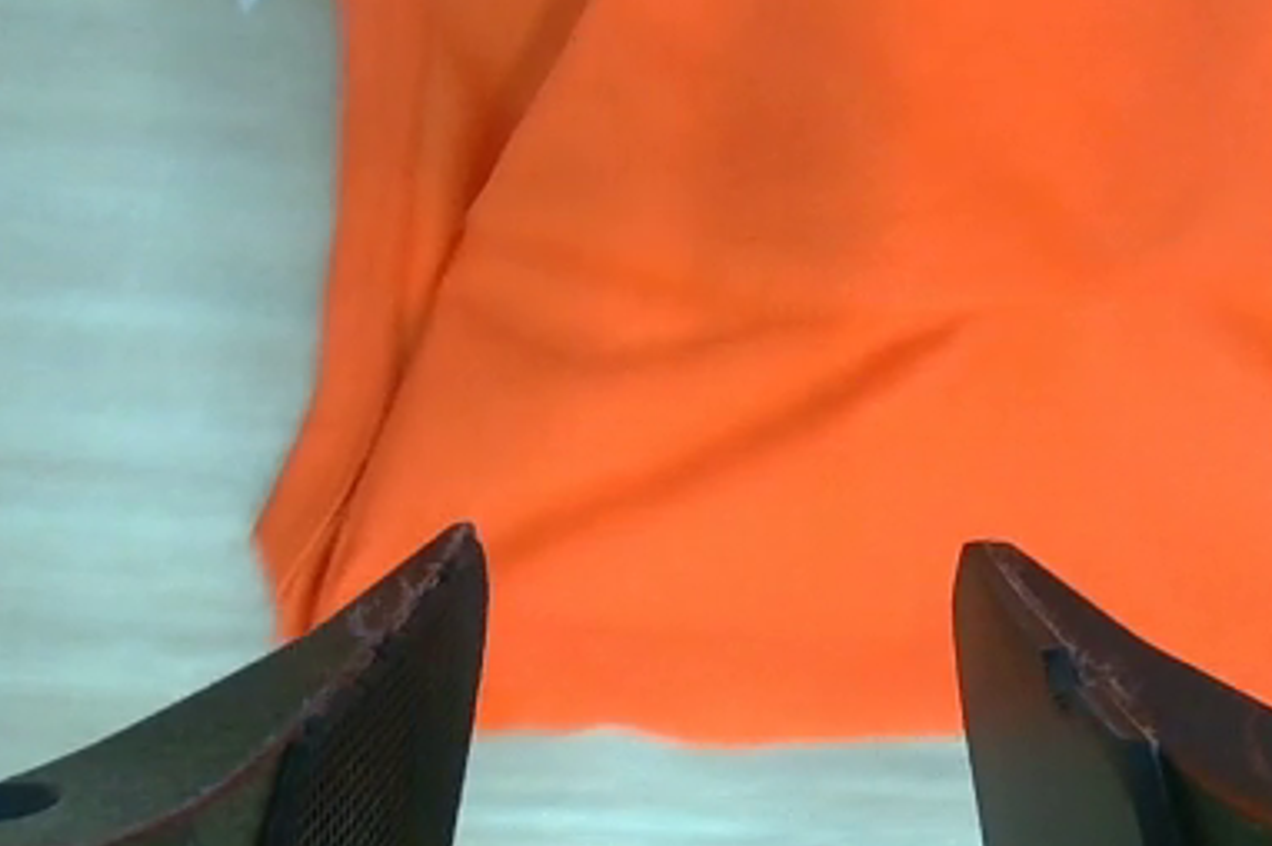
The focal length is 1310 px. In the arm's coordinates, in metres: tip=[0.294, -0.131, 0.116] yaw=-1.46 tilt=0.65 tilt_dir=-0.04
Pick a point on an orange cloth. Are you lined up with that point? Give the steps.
Orange cloth: at (1160, 94)
Where the gripper would land if lowered straight down: (670, 370)
Offset right in the picture ≈ 0.091 m
Offset up in the picture ≈ 0.052 m
Picture right, in the arm's axes = (cos(yaw), sin(yaw)) = (cos(-1.46), sin(-1.46)) = (0.111, -0.994)
Picture up, in the arm's axes = (-sin(yaw), cos(yaw)) = (0.994, 0.111)
Move = offset right × picture right + offset up × picture up = 0.091 × (0.111, -0.994) + 0.052 × (0.994, 0.111) = (0.062, -0.085) m
Goal = tip + move = (0.294, -0.131) + (0.062, -0.085) = (0.356, -0.216) m
Length of the move = √(0.062² + (-0.085)²) = 0.105 m
Lined up (within 0.02 m)? 0.105 ≥ 0.02, so no
